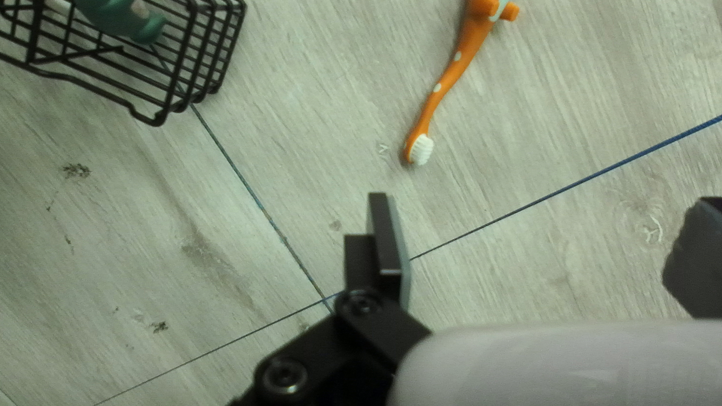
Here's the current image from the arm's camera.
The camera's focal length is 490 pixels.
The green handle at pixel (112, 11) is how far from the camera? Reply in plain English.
From where the picture was taken, the green handle at pixel (112, 11) is about 8.6 in away.
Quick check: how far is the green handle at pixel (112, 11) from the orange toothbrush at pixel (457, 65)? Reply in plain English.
The distance of the green handle at pixel (112, 11) from the orange toothbrush at pixel (457, 65) is about 7.4 in.
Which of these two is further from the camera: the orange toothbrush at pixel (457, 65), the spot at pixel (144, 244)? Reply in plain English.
Comparing how far the orange toothbrush at pixel (457, 65) and the spot at pixel (144, 244) are from the camera, the farther is the spot at pixel (144, 244).
